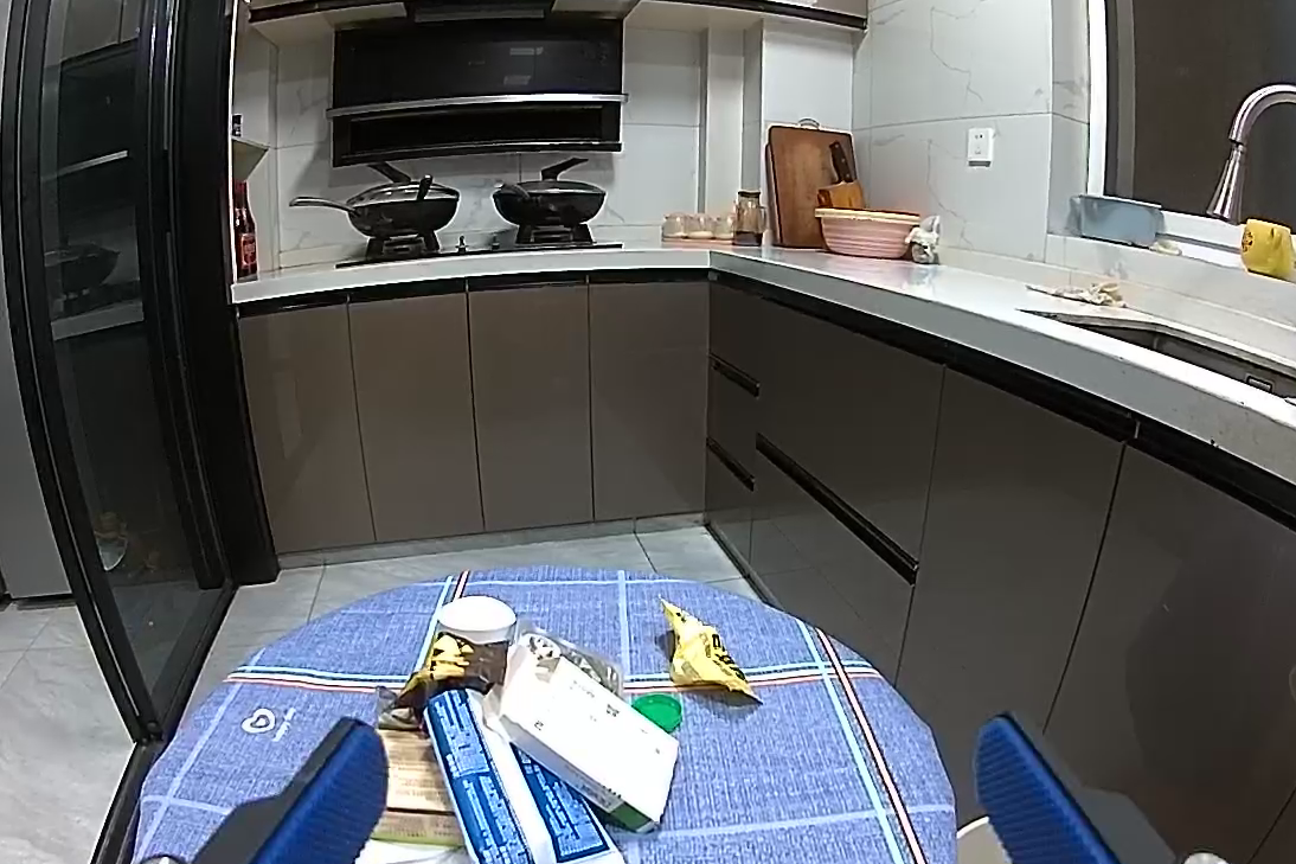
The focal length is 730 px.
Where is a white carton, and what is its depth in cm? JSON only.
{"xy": [591, 748], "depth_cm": 41.4}
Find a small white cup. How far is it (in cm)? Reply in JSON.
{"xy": [475, 622], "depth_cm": 47.9}
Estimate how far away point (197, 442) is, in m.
1.544
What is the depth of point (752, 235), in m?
2.114
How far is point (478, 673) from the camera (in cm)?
41.0
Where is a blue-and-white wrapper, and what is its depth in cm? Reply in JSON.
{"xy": [511, 799], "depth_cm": 36.8}
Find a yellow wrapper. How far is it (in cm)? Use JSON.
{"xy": [701, 663], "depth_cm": 54.4}
